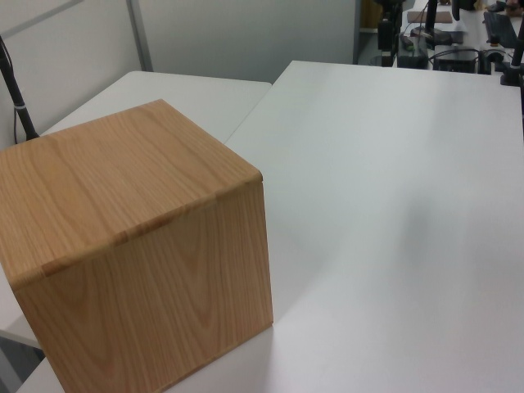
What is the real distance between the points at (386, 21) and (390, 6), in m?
0.03
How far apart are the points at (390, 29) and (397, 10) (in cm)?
7.5
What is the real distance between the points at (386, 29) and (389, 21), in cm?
1.6
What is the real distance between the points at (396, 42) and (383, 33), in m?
0.11
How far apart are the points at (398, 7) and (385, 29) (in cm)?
8.6
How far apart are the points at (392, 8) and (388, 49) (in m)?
0.07
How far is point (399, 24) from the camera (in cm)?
101.0
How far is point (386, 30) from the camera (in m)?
0.94
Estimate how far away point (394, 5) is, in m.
0.93
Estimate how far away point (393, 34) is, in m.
0.97
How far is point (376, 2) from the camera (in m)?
0.95
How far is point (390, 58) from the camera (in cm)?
99.5
